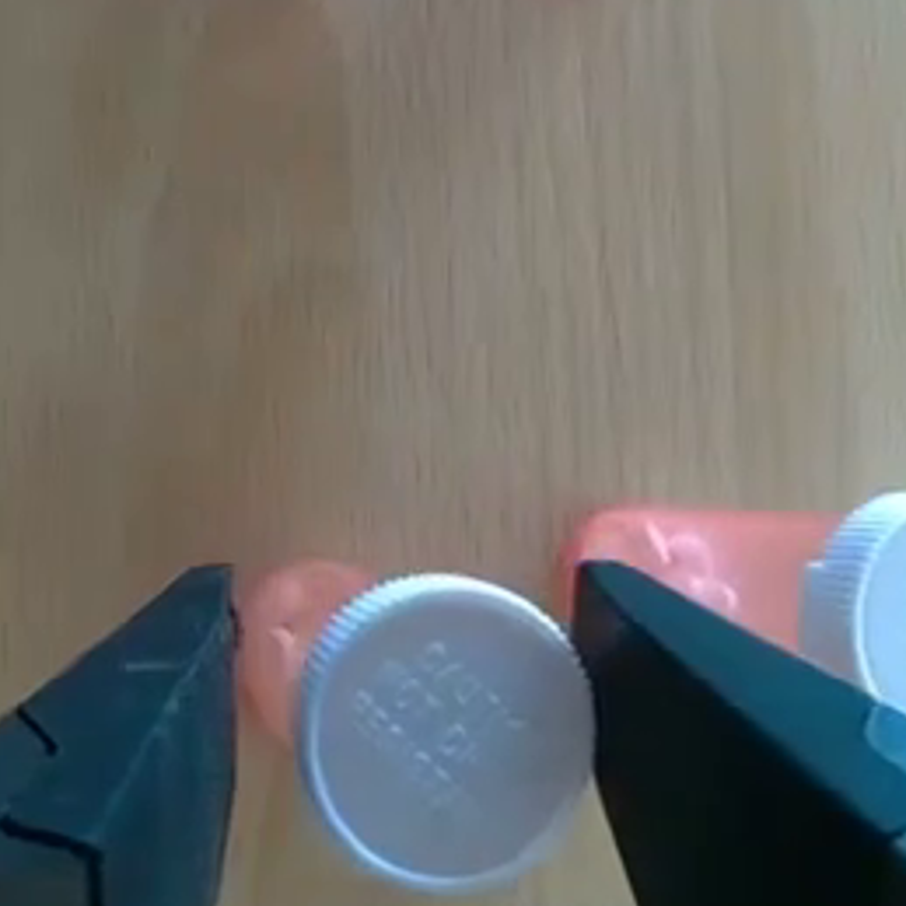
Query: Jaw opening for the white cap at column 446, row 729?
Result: 2.6 cm
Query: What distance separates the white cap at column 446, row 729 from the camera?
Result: 9.6 cm
